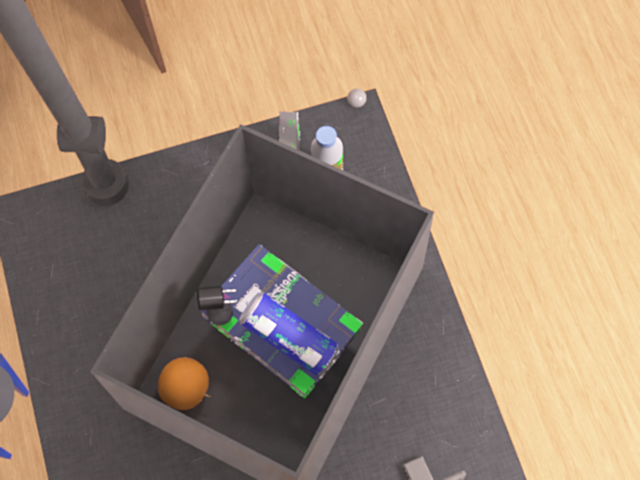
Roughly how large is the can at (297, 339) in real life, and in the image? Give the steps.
Physical size ~ 13.8 cm
Endpoints: (247, 305), (331, 362)
Size in the image = sqrt((331 - 247)**2 + (362 - 305)**2) = 102 px
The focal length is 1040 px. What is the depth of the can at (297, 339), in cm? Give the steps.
Distance from the camera = focal length * physical size / size in the image = 1040 * 13.8 / 102 = 140.7 cm
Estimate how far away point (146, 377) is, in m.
1.547
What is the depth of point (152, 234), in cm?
163.6
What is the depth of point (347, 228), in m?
1.596
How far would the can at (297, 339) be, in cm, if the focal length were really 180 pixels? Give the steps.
Distance from the camera = focal length * physical size / size in the image = 180 * 13.8 / 102 = 24.4 cm
